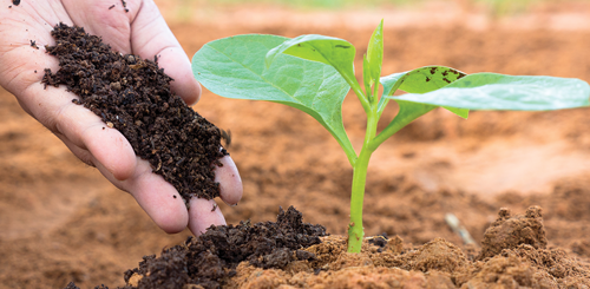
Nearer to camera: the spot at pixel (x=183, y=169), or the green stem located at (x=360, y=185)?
The green stem located at (x=360, y=185)

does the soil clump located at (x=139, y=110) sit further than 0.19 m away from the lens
Yes

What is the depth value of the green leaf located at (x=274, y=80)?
0.231 m

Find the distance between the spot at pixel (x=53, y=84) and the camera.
0.245 m

